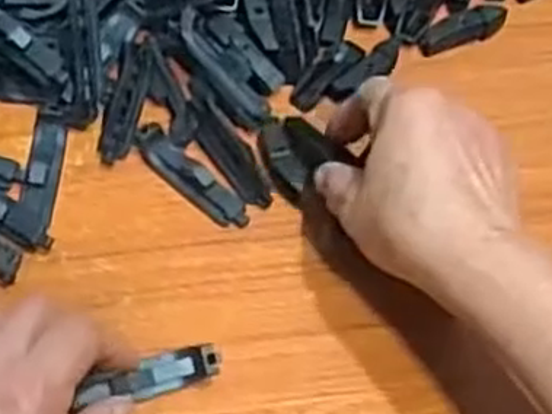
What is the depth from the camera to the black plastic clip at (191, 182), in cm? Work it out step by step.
Opposite edges: (137, 133), (245, 225)
Actual size across the view: about 7.4 cm
Size in the image = sqrt((245 - 137)^2 + (225 - 133)^2) = 142 px
Focal length: about 990 px
Distance = focal length * actual size / size in the image = 990 * 7.4 / 142 = 51.6 cm
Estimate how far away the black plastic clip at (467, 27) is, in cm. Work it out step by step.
Opposite edges: (417, 42), (507, 15)
Actual size across the view: about 5.4 cm
Size in the image = sqrt((507 - 417)^2 + (42 - 15)^2) = 94 px
Distance = focal length * actual size / size in the image = 990 * 5.4 / 94 = 56.9 cm
